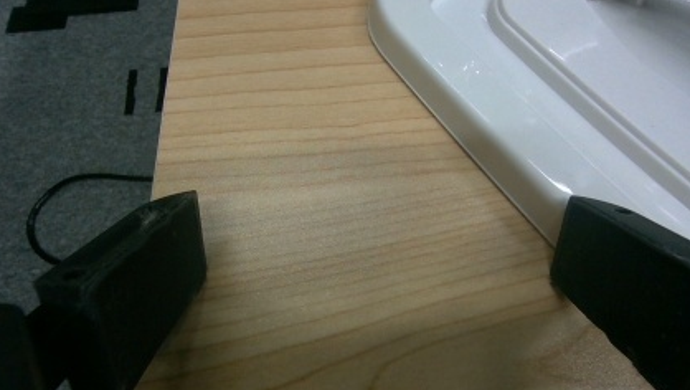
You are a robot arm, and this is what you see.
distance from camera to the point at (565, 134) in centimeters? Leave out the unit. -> 11.4
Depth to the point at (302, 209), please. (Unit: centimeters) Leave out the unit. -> 10.7
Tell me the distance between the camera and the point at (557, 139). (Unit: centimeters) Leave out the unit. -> 10.2
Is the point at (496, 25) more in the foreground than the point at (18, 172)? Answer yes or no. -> yes
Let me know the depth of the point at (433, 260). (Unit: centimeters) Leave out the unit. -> 10.0
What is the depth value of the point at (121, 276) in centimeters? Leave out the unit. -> 5.9
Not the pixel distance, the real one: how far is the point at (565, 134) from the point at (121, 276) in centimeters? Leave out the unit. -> 12.5
